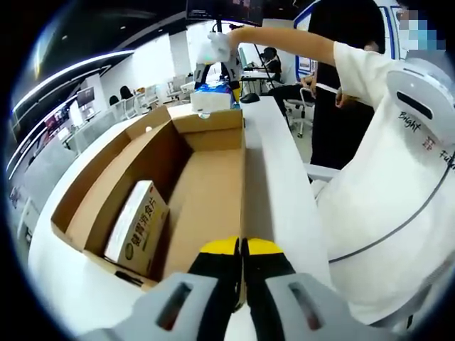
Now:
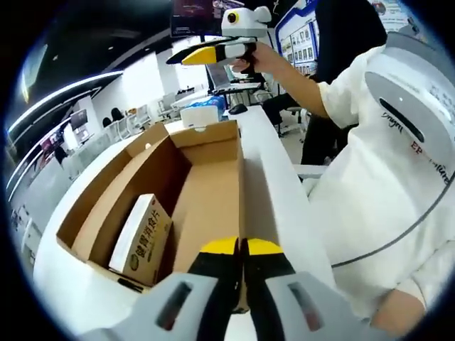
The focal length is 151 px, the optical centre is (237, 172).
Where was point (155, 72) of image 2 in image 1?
[167, 52]
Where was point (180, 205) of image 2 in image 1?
[179, 193]
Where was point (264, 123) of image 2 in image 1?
[275, 115]
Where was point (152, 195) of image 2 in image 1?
[150, 182]
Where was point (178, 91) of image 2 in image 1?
[189, 74]
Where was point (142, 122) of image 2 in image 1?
[150, 102]
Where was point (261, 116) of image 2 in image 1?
[273, 107]
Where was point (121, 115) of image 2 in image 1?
[130, 93]
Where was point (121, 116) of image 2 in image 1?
[130, 95]
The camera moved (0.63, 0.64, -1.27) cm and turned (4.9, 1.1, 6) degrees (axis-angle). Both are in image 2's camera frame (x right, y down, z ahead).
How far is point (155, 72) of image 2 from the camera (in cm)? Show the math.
In image 1: (167, 52)
Lens distortion: too large to triangulate
Depth ≈ 336.0 cm
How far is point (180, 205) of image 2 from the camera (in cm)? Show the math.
In image 1: (179, 193)
Lens distortion: small
Without the rotation = (179, 193) rotated by (-4.9, -1.1, -6) degrees = (178, 213)
Disparity in y = 213 - 205 = 8 px, too small to triangulate
Depth ≈ 24.8 cm
